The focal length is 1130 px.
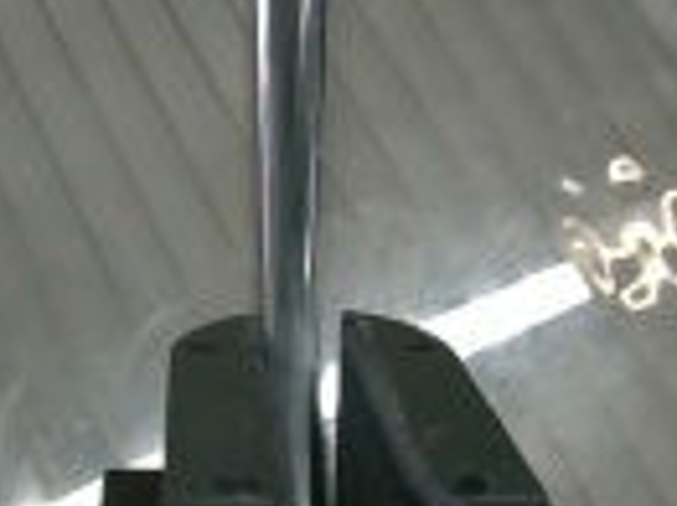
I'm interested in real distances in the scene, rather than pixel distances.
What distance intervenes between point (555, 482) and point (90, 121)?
0.097 metres

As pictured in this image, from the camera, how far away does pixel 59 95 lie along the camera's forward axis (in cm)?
19.4

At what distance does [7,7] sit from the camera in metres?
0.200

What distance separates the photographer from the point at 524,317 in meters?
0.187

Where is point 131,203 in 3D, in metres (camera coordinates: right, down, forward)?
(-0.035, -0.008, 0.187)

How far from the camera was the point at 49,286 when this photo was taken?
7.05 inches

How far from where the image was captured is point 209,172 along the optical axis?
0.628 ft

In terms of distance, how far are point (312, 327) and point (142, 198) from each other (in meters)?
0.036

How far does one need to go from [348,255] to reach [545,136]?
0.042 m

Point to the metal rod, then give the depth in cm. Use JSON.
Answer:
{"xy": [291, 100], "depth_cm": 19.8}

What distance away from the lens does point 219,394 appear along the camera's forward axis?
0.273ft

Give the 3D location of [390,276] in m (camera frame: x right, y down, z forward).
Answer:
(0.008, 0.004, 0.188)

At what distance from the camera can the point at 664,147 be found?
204mm

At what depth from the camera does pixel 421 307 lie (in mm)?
186

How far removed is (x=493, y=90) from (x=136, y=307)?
0.245 ft
